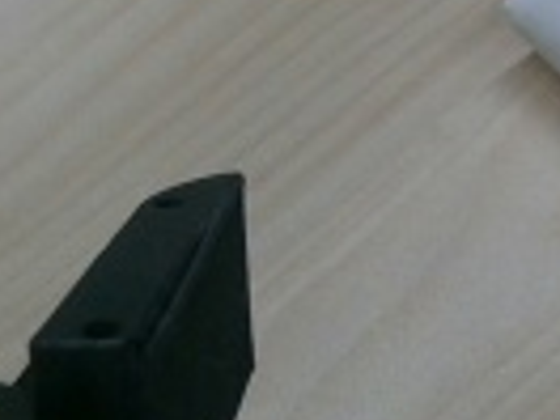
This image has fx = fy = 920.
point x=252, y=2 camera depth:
9.6 inches
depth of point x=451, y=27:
9.0 inches
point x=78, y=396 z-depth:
2.9 inches
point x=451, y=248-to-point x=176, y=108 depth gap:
1.2 inches
